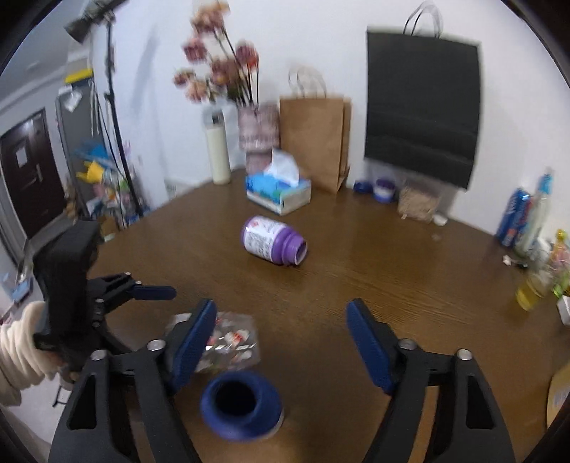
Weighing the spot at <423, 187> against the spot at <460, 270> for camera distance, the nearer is the spot at <460, 270>.
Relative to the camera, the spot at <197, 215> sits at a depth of 51.5 centimetres.
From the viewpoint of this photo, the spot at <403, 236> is 41.6 centimetres away.
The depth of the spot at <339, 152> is 52.8 centimetres.
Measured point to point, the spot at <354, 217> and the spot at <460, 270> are 26.9 centimetres apart.
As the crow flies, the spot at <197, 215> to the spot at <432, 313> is 53.6 centimetres.
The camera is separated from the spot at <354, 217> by 48.3 centimetres.
